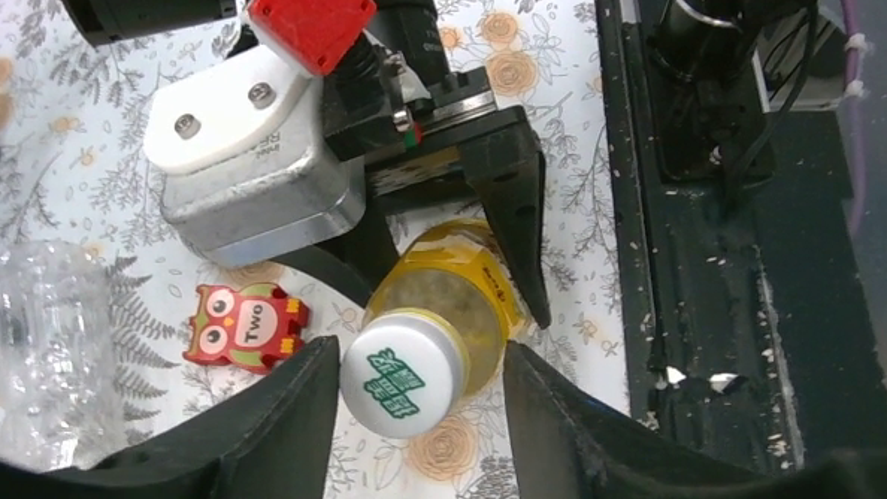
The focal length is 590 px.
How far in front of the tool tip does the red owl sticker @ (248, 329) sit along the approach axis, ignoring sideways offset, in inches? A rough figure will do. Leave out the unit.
5

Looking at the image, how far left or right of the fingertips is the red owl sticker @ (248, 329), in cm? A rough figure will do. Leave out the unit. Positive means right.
-11

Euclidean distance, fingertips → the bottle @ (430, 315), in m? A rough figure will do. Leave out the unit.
0.01

